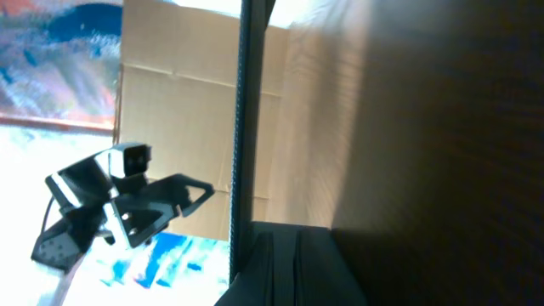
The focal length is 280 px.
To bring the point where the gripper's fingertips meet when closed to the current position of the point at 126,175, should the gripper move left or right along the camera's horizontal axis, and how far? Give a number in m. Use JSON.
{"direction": "left", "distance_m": 0.187}

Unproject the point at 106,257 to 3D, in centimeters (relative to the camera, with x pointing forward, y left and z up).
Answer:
(114.3, 68.1, -44.4)

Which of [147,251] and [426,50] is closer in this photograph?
[426,50]

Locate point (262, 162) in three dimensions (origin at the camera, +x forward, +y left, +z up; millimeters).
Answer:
(1005, 26, -40)

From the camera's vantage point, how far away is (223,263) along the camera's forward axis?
1.179 meters

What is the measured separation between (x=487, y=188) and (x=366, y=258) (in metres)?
0.111

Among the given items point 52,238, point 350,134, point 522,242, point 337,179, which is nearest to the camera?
point 522,242

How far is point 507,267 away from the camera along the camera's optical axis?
0.300 ft

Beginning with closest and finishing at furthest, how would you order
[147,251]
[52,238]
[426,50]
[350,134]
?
[426,50] < [350,134] < [52,238] < [147,251]

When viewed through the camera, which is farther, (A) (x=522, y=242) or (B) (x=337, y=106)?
(B) (x=337, y=106)

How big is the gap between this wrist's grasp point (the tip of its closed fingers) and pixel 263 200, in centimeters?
96.7

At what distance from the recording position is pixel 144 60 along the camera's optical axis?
2.877 feet

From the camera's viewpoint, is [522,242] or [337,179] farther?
[337,179]

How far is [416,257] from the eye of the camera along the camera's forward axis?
0.140 metres

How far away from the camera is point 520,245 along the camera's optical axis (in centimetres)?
8.8

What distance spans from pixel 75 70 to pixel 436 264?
1063 millimetres

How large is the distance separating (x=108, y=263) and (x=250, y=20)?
1.359m

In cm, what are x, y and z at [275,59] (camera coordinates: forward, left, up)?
(90.5, -2.1, 30.4)

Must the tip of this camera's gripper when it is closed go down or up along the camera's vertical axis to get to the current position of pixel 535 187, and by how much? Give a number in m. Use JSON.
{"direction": "up", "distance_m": 0.024}

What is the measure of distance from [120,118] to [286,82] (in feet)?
1.866

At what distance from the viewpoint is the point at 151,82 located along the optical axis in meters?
0.896

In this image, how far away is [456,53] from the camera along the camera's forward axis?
0.125m

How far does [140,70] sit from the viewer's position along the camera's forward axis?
2.896 ft

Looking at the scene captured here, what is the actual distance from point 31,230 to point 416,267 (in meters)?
1.283

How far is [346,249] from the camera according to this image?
0.762 ft

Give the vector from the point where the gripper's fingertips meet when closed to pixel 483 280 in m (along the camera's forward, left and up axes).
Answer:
(0.005, -0.079, -0.013)

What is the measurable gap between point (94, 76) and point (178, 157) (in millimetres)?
368
